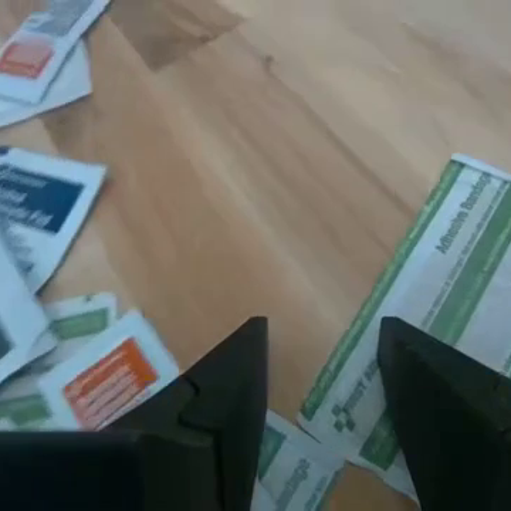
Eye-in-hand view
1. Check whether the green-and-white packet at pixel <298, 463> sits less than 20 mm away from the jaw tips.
Nope.
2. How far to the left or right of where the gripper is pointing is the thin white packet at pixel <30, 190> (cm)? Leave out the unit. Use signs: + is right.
-6.6
